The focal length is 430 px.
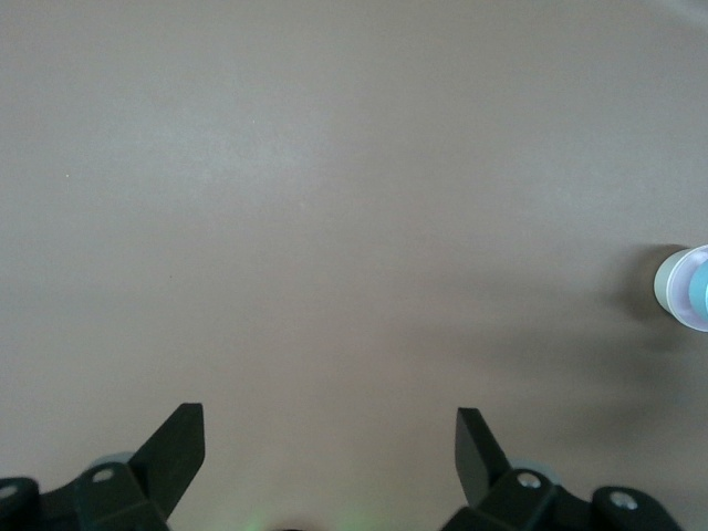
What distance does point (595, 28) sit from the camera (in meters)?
0.58

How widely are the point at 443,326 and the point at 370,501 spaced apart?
12.17 inches

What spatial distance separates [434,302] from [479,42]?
1.206 feet

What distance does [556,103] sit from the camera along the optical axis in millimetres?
591

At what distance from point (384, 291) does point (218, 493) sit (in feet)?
1.40

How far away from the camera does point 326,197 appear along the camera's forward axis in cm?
61.8

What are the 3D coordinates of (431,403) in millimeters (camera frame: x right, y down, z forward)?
(114, 204, 657)

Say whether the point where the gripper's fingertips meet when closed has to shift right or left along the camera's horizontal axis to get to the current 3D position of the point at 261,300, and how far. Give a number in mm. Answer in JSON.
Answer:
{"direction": "left", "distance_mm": 133}

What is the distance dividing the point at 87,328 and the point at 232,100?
1.347ft

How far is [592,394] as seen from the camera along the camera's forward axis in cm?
64.8

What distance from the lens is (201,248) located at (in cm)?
63.3

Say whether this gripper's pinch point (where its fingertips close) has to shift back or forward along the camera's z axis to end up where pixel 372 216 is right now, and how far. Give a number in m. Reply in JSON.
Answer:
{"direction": "forward", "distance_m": 0.456}

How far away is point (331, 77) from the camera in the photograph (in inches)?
23.41

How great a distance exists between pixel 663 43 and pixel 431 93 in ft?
1.04

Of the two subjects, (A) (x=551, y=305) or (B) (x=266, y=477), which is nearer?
(A) (x=551, y=305)

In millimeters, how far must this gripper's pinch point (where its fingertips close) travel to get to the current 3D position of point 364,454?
557

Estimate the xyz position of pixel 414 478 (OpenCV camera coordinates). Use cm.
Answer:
(9.0, 33.0, 67.5)

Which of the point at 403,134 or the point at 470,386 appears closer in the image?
the point at 403,134

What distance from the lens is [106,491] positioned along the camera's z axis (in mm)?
99

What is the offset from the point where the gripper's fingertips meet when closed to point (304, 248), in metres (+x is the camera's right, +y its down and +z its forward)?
(-0.067, -0.094, 0.465)

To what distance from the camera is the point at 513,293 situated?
2.068ft

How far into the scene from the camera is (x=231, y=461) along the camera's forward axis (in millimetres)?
680

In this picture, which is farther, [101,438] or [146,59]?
[101,438]

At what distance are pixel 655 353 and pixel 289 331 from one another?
55.1 cm

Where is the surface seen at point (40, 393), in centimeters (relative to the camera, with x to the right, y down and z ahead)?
(-50.2, 19.5, 67.3)
